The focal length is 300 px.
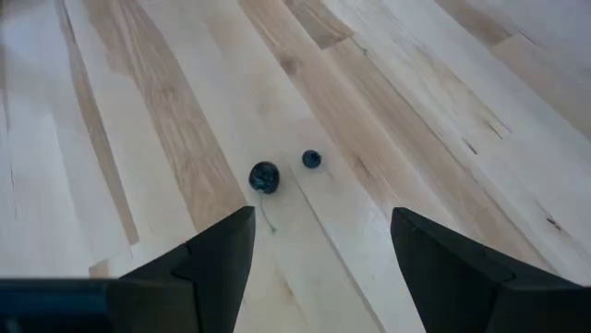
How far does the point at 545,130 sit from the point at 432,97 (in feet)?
0.30

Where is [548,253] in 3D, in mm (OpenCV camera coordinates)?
(177, 60, 209)

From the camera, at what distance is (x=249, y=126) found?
0.886ft

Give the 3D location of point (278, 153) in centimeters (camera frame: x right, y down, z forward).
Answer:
(-1.5, -1.3, 25.7)

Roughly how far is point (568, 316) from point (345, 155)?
20.9 centimetres

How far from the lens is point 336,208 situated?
235mm

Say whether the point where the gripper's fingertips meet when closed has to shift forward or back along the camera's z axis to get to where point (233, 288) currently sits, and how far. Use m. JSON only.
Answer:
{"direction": "back", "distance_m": 0.028}

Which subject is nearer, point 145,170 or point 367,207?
point 367,207

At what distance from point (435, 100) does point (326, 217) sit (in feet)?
0.47

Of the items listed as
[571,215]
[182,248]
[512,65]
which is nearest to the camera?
[182,248]

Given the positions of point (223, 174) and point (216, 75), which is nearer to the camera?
point (223, 174)

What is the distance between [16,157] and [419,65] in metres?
0.39

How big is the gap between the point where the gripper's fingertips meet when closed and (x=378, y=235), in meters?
0.13

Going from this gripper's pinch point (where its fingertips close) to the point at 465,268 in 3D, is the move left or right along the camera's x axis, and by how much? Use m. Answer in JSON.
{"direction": "right", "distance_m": 0.027}

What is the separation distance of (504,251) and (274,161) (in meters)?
0.18

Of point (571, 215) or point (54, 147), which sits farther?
point (54, 147)

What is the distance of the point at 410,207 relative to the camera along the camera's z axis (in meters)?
0.23

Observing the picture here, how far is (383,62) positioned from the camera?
0.28 m

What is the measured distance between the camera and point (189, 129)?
27.5 cm

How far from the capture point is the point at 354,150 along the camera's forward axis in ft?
0.83

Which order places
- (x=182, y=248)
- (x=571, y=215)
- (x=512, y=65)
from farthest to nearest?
1. (x=512, y=65)
2. (x=571, y=215)
3. (x=182, y=248)

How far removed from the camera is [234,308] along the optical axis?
3.28 inches

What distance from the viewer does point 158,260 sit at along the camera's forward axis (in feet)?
0.22

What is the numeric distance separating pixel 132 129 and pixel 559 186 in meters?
0.36

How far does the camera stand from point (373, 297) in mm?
208

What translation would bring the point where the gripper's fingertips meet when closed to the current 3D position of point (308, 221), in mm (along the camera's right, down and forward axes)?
(-1, 23, 124)

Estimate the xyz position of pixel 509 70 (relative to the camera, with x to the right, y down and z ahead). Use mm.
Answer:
(193, -88, 268)
